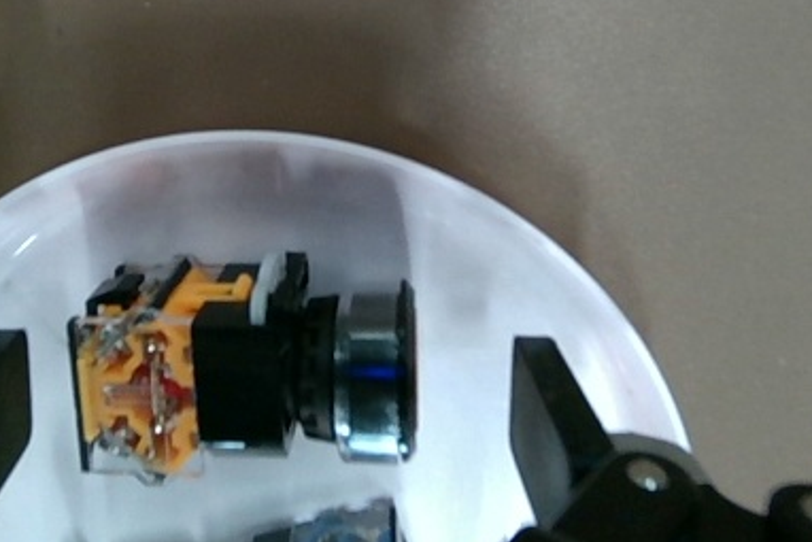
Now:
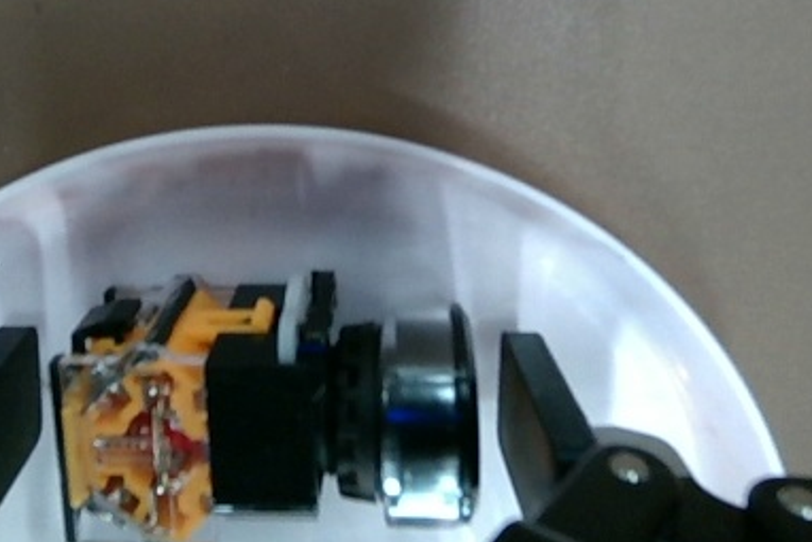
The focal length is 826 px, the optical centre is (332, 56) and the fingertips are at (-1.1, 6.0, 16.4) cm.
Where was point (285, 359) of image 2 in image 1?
[256, 321]
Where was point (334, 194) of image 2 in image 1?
[308, 189]
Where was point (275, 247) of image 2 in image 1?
[259, 232]
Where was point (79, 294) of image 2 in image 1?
[96, 268]
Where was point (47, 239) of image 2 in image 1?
[69, 223]
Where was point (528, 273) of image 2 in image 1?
[471, 257]
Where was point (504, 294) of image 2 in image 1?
[451, 274]
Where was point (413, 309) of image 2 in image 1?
[370, 284]
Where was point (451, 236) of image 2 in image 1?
[407, 226]
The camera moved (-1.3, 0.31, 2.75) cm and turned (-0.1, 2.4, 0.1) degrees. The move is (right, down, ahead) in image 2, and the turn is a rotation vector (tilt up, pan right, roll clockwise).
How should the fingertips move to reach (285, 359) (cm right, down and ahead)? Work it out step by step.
Match in image 1: (256, 321)
Lens distortion: small
Corrected for the turn = (256, 321) rotated by (0.1, -2.4, -0.1) degrees = (221, 321)
Parallax in x = 221 - 285 = -64 px
Pixels from centre = 221 - 332 = -111 px
Depth = (focal length * move right - pixels from centre * move ahead) / parallax = (826 * (-1.3) - (-111) * 2.75) / (-64) = (-1073.8 - (-305.25)) / (-64) = -768.55 / (-64) = 12.0 cm
Right of the camera = (x - centre x) * depth / focal length = (285 - 332) * 12.0 / 826 = -0.7 cm
Down from the camera = (y - centre y) * depth / focal length = (359 - 56) * 12.0 / 826 = 4.4 cm
Offset = (right, down, depth) - fingertips = (-0.7, 4.4, 12.0) - (-1.1, 6.0, 16.4) = (0.4, -1.6, -4.4) cm
Would closing now pinch that exact spot? no
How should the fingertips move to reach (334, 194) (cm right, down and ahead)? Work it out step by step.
Match in image 1: (308, 189)
Lens distortion: small
Corrected for the turn = (308, 189) rotated by (0.1, -2.4, -0.1) degrees = (274, 188)
Parallax in x = 274 - 334 = -60 px
Pixels from centre = 274 - 332 = -58 px
Depth = (focal length * move right - pixels from centre * move ahead) / parallax = (826 * (-1.3) - (-58) * 2.75) / (-60) = (-1073.8 - (-159.5)) / (-60) = -914.3 / (-60) = 15.2 cm
Right of the camera = (x - centre x) * depth / focal length = (334 - 332) * 15.2 / 826 = 0.0 cm
Down from the camera = (y - centre y) * depth / focal length = (194 - 56) * 15.2 / 826 = 2.5 cm
Offset = (right, down, depth) - fingertips = (0.0, 2.5, 15.2) - (-1.1, 6.0, 16.4) = (1.1, -3.5, -1.2) cm
Would closing now pinch that exact spot? no
